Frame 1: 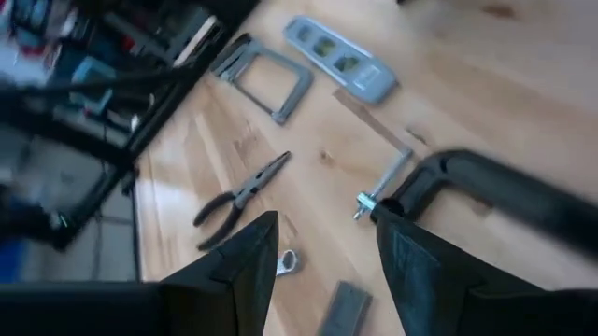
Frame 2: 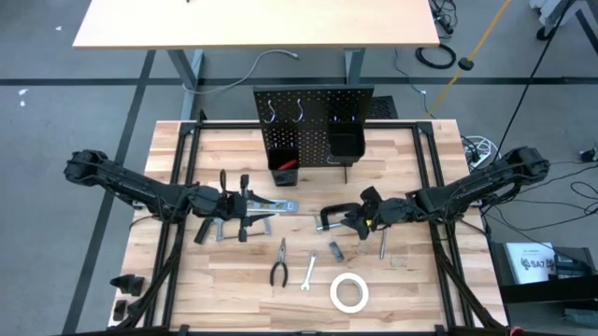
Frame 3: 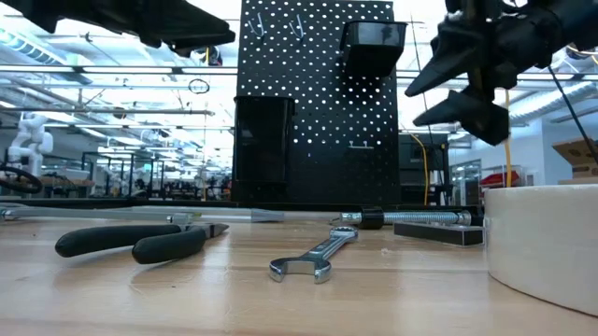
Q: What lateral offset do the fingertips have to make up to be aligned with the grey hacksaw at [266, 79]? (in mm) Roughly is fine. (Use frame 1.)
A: 59 to the left
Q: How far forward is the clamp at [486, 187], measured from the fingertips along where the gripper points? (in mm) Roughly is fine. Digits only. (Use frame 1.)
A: 78
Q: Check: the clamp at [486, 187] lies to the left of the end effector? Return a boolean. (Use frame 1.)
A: false
